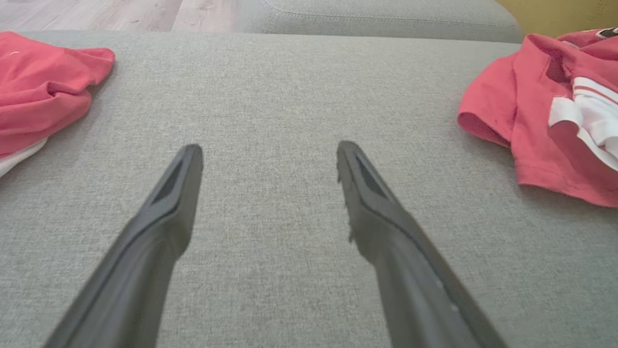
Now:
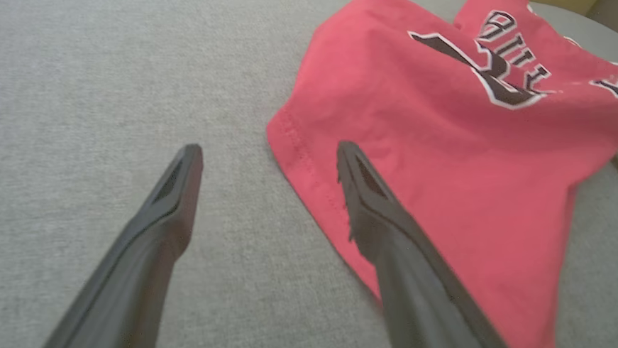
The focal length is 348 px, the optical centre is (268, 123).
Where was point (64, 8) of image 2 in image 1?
[178, 74]
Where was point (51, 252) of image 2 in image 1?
[187, 292]
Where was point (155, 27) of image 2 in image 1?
[254, 92]
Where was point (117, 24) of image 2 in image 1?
[223, 89]
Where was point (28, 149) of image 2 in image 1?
hidden
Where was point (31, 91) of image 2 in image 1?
[161, 149]
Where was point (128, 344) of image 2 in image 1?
on the gripper
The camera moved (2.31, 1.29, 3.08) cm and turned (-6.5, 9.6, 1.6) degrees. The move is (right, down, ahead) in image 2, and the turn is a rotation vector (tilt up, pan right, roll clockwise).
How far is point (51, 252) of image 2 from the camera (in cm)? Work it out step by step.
Match in image 1: (187, 292)
Lens distortion: small
Corrected for the turn = (187, 292) rotated by (6.5, -9.6, -1.6) degrees = (132, 256)
Disparity in x = 132 − 51 = 81 px
Pixels from centre = 132 − 268 = -136 px
Depth = (focal length × move right − pixels from centre × move ahead) / disparity = (348 × 2.31 − (-136) × 3.08) / 81 = (803.88 − (-418.88)) / 81 = 1222.76 / 81 = 15.1 cm
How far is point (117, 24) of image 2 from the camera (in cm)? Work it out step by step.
Match in image 1: (223, 89)
Lens distortion: small
Corrected for the turn = (223, 89) rotated by (6.5, -9.6, -1.6) degrees = (159, 49)
Disparity in x = 159 − 117 = 42 px
Pixels from centre = 159 − 268 = -109 px
Depth = (focal length × move right − pixels from centre × move ahead) / disparity = (348 × 2.31 − (-109) × 3.08) / 42 = (803.88 − (-335.72)) / 42 = 1139.6 / 42 = 27.1 cm
